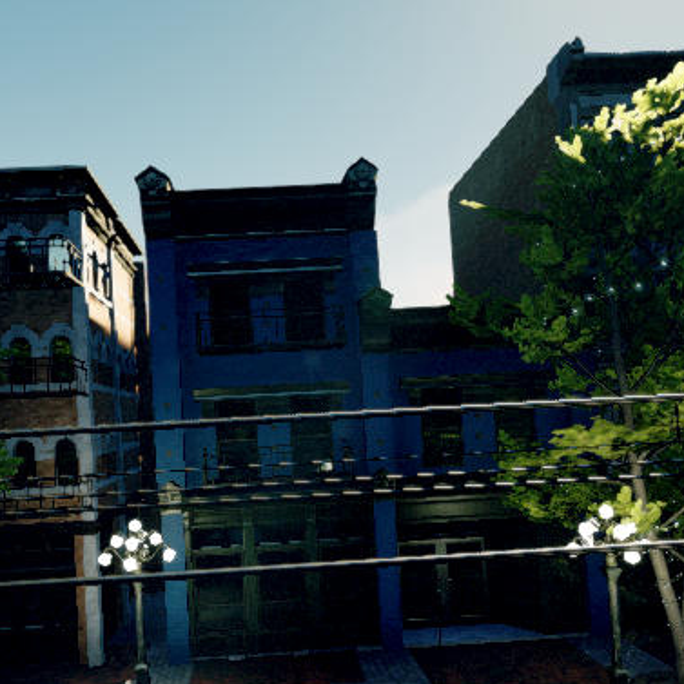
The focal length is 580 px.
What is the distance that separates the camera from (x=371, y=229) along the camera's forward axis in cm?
1462

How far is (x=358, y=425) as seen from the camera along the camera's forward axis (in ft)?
46.4

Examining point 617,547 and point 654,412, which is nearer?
point 617,547

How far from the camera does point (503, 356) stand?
587 inches

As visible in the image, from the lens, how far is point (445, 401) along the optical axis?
14657 mm

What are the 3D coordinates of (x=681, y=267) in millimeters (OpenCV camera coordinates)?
(5579, -1163, 10666)

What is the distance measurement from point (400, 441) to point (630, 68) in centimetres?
1105

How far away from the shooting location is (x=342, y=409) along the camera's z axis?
14066mm

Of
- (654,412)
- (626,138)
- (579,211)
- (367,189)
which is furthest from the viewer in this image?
(367,189)

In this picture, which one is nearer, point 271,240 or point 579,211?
point 579,211

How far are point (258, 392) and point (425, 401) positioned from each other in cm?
413

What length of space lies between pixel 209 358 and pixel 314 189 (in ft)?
15.4

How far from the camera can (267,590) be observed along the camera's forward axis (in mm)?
13218

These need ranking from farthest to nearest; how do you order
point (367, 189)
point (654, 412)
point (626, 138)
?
point (367, 189) > point (626, 138) > point (654, 412)

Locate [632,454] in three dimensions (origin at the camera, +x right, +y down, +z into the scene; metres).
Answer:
(5.29, 2.14, 11.30)

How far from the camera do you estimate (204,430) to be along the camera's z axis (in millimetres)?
13553

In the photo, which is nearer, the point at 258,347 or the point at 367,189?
the point at 258,347

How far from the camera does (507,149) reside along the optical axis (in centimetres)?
1948

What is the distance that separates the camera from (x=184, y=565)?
1273cm

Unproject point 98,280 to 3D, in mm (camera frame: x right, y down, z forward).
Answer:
(-6746, -1679, 15589)

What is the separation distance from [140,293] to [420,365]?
10974mm

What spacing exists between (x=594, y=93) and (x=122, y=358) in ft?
48.8

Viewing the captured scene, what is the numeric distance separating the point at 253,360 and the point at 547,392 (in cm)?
727
